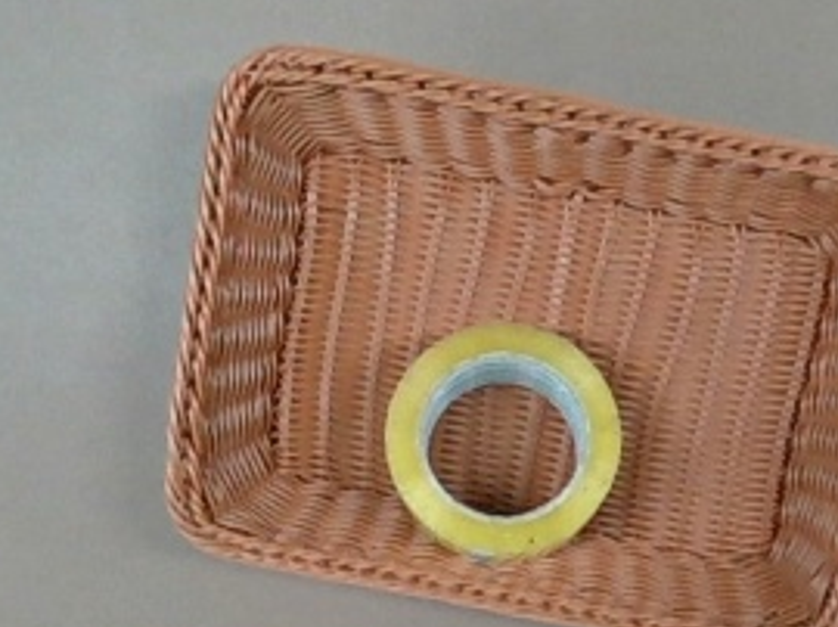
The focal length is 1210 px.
[request] Which of the tape or the basket @ <737, 274> would be the wrong answer to 'which is bigger in real life?'
[reply] The tape.
[request] If only a small patch of counter is free, is the basket @ <737, 274> the worse one to put there rather than the tape?
[reply] Yes.
[request] Pushed sideways the long way to the frame's border, which border does the basket @ <737, 274> hit, right or left?
[reply] Left.
